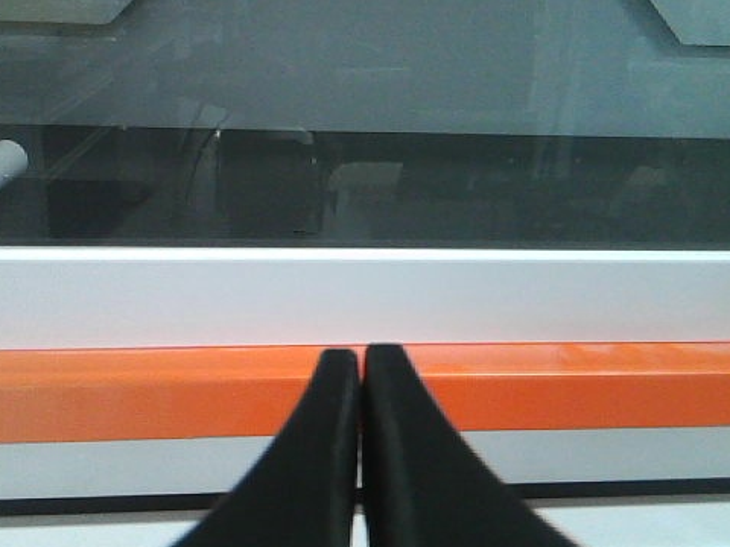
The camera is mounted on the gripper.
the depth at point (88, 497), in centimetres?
Point (88, 497) sits about 29.2 cm away.
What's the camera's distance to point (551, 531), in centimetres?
Around 7.2 cm.
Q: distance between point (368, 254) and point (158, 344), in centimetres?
They're about 8.1 cm apart.
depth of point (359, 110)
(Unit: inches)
About 38.2 in.
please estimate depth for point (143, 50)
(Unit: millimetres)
Roughly 914 mm from the viewpoint.
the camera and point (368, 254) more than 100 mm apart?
Yes
